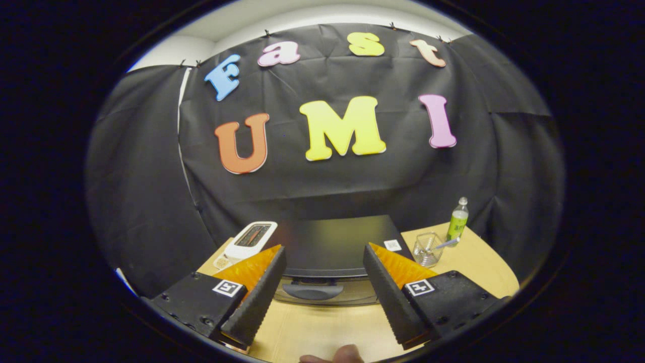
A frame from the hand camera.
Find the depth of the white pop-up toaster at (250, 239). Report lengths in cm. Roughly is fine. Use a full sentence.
The estimated depth of the white pop-up toaster at (250, 239) from the camera is 41 cm.
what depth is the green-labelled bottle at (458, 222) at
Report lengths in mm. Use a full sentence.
In this image, the depth of the green-labelled bottle at (458, 222) is roughly 394 mm.
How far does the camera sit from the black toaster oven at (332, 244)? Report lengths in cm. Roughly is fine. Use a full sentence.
The depth of the black toaster oven at (332, 244) is 33 cm.
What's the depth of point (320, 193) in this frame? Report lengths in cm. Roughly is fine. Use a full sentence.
From where the picture was taken, point (320, 193) is about 71 cm away.
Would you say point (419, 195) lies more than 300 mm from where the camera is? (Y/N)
Y
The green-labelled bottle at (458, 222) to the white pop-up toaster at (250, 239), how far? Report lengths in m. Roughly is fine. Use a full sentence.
Taking depth into account, the green-labelled bottle at (458, 222) and the white pop-up toaster at (250, 239) are 0.66 m apart.
